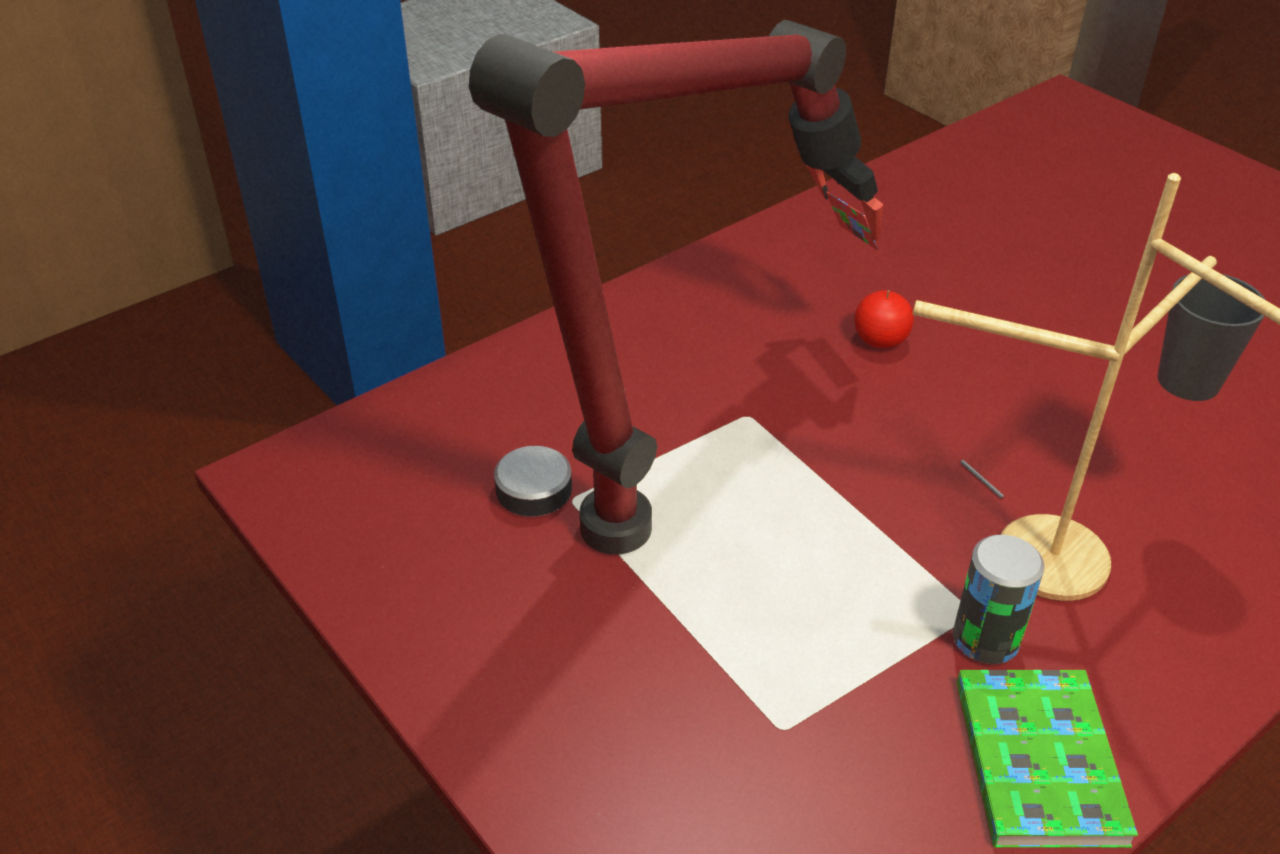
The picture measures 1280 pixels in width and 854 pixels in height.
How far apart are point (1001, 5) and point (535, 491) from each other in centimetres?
254.1

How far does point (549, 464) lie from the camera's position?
4.661 feet

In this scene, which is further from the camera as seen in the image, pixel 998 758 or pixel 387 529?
pixel 387 529

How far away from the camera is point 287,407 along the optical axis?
278.1 centimetres

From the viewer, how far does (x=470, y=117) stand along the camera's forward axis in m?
3.145

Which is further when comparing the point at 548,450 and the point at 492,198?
the point at 492,198

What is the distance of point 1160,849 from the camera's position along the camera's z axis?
6.563 feet

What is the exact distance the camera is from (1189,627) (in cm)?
129.5

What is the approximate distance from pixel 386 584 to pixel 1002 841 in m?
0.650

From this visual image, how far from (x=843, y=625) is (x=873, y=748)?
0.476 ft

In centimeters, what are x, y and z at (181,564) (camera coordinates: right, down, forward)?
(-87.2, 26.2, 244.1)

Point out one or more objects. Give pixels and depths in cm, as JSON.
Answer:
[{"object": "card", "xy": [851, 220], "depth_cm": 152.7}]

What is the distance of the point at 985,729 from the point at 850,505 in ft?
1.048

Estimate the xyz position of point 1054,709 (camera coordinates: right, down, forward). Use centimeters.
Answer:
(38.6, 26.3, 119.6)

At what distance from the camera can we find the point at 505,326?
2996mm

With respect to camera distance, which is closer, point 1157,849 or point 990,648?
point 990,648

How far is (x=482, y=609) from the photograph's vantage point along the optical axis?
1.311 metres

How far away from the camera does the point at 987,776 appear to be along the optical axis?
3.749 feet
